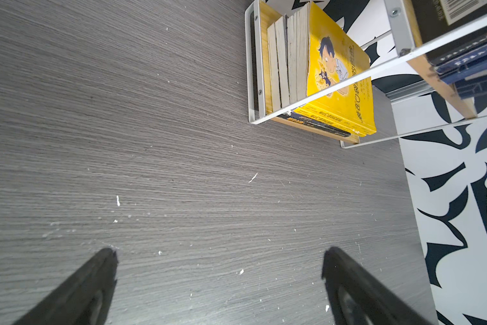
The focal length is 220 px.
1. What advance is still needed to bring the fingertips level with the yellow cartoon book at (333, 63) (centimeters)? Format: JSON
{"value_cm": 29.0}
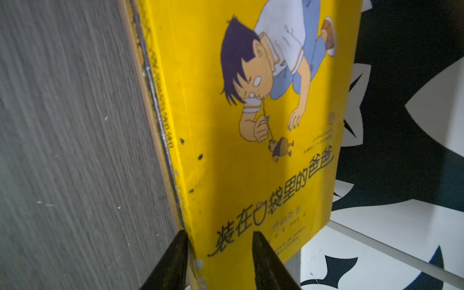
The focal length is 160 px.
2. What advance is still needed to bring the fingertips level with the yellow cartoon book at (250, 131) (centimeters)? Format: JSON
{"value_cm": 2.1}
